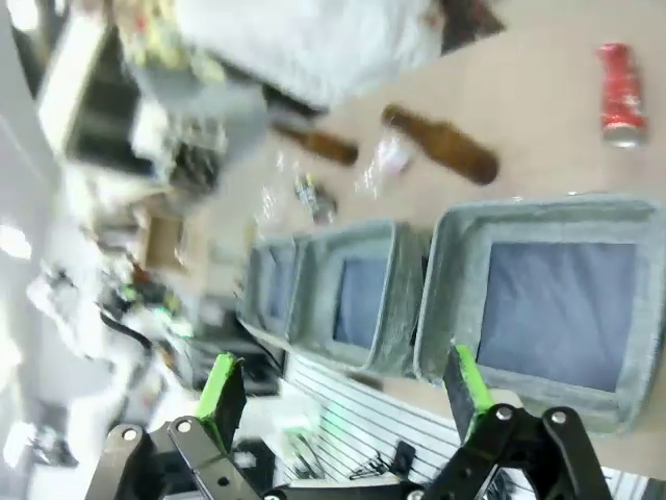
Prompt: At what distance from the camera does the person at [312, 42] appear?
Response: 797 millimeters.

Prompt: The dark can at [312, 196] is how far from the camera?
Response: 847 millimeters.

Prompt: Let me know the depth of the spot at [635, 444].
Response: 269 millimeters.

